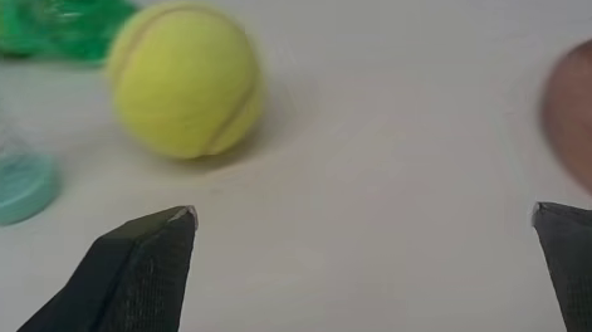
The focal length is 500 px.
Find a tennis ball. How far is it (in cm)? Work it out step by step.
Position in the image: (185, 78)
Opposite edges: (167, 3), (203, 156)
Span in the image = √((203 - 167)² + (156 - 3)²) = 157 px
Physical span ≈ 6.1 cm
Depth = focal length · physical span / span in the image = 500 · 6.1 / 157 = 19.4 cm
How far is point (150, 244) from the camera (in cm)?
7.8
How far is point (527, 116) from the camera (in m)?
0.220
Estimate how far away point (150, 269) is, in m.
0.077
